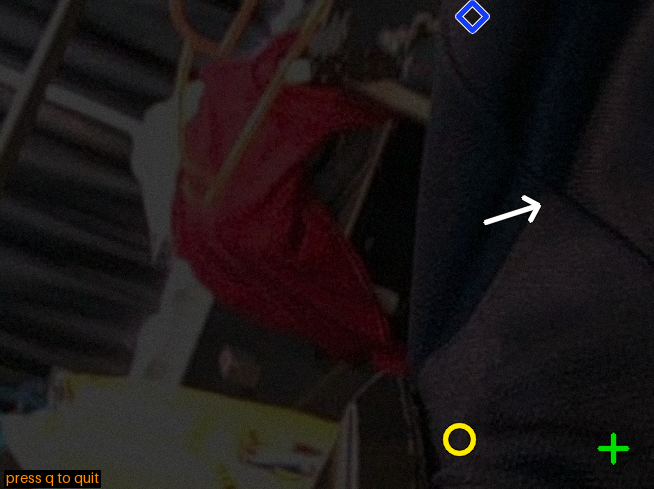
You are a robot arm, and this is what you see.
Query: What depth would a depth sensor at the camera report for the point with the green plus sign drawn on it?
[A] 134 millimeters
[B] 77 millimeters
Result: [B]
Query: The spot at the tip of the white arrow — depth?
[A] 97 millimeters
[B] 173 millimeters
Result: [A]
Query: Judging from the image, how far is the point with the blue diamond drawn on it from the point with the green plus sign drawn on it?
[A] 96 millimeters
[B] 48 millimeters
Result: [B]
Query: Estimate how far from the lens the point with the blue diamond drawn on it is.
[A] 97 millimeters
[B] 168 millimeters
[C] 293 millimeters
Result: [A]
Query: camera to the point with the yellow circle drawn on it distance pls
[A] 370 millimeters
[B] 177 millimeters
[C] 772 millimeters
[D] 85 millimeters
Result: [D]
